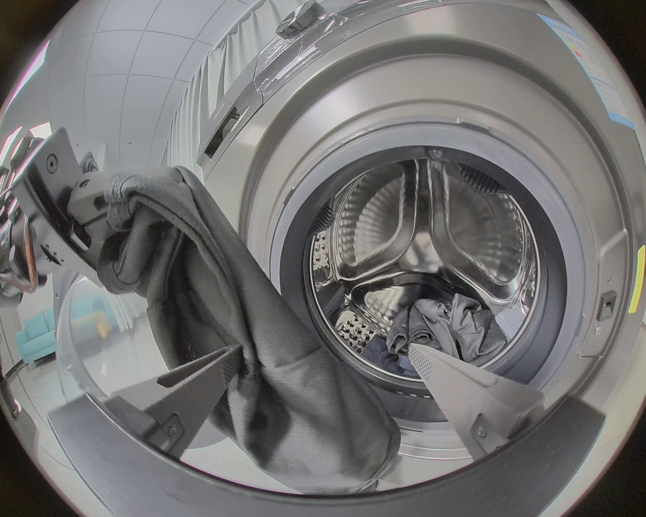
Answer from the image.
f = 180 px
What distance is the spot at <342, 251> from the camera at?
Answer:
About 50.8 centimetres
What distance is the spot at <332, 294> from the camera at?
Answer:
About 44.1 centimetres
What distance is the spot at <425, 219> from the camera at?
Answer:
About 34.3 centimetres
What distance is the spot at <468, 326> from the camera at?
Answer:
About 22.5 centimetres
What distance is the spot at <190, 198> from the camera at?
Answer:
About 7.6 centimetres
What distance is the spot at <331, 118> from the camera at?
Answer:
About 13.2 centimetres
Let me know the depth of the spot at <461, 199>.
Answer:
About 30.0 centimetres
